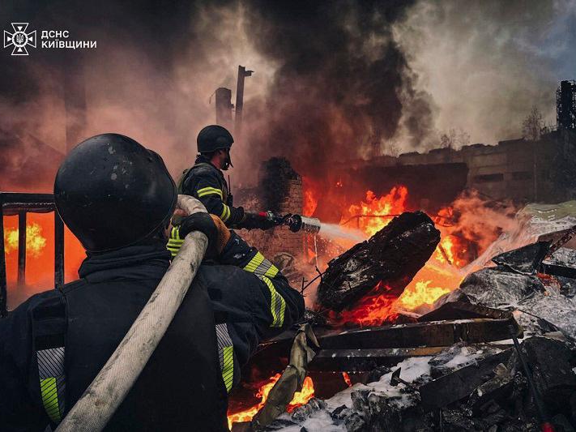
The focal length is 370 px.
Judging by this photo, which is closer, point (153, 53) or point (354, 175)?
point (153, 53)

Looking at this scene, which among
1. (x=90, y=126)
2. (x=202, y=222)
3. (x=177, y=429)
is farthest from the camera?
(x=90, y=126)

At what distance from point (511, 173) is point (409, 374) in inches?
783

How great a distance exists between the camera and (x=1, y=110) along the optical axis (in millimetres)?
11023

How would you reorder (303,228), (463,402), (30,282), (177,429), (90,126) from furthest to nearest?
(90,126) → (30,282) → (303,228) → (463,402) → (177,429)

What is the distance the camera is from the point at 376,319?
481cm

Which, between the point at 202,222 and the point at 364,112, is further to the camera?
the point at 364,112

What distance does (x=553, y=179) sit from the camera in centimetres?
1768

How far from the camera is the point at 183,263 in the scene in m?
1.25

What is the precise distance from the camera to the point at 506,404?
2870 millimetres

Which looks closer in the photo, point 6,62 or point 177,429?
point 177,429

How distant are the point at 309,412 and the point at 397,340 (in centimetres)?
145

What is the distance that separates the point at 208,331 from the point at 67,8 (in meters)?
14.9

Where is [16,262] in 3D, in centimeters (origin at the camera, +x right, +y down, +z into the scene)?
(-799, 136, 1099)

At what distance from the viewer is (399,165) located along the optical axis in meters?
17.0

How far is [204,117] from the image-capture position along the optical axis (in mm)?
16234

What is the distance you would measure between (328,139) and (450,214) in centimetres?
625

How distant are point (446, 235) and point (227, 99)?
10.6 metres

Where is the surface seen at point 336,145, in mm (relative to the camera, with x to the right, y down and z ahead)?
(2196, -3177, 16398)

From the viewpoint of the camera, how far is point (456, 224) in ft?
49.8

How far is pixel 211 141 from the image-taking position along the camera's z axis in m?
4.36

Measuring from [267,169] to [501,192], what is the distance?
48.9ft

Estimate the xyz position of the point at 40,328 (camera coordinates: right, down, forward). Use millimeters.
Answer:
(-686, 312, 1031)
